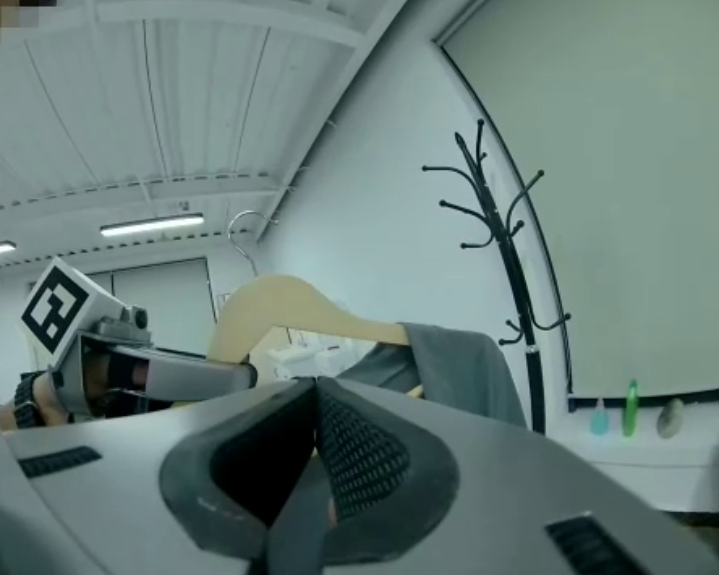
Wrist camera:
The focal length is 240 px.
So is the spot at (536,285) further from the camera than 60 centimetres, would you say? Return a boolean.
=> true
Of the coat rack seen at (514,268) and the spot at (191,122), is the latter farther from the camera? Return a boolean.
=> true
